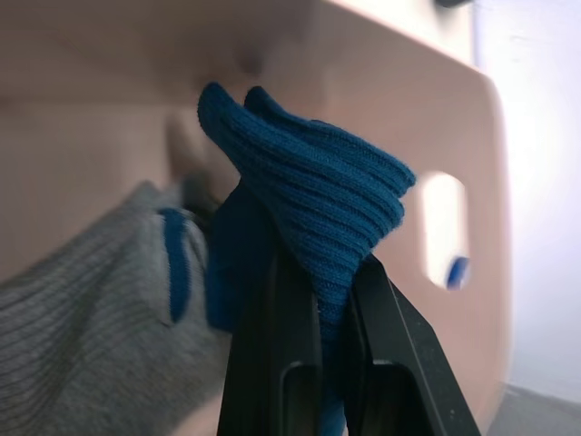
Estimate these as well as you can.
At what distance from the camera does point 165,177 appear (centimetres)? around 15.4 cm
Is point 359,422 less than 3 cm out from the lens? no
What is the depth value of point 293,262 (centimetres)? around 6.8 cm
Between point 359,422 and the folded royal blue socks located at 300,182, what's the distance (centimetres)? around 4.5 cm
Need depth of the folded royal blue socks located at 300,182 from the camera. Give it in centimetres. around 7.1 cm
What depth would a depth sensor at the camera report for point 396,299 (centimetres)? around 6.7 cm
